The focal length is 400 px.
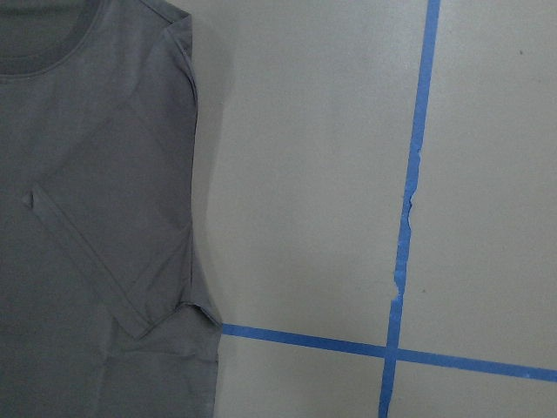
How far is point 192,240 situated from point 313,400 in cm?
17.6

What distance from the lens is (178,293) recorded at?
36.2cm

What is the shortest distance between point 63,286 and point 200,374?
0.152 meters

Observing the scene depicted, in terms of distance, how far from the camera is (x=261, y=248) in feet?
1.178

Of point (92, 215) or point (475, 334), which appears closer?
point (475, 334)

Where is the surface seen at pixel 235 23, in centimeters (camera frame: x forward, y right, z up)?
(36.4, -4.0, 16.7)

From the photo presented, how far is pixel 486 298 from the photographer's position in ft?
1.106

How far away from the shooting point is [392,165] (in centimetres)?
34.7

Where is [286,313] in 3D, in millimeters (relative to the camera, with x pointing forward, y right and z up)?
(355, 6, -94)

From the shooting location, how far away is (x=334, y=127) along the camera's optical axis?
1.158 ft

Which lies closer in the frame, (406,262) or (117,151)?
(406,262)

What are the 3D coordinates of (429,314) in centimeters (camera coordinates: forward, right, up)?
(34.2, 12.7, -9.1)

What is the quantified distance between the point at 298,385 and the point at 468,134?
0.857ft

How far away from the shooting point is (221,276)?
0.363 meters

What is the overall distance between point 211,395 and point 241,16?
0.343 m

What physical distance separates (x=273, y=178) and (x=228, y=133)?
0.058 meters

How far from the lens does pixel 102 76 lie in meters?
0.377

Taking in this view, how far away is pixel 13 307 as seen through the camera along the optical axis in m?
0.380

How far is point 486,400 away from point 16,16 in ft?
1.815

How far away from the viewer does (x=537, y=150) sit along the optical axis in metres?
0.334

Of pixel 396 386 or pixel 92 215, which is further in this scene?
pixel 92 215
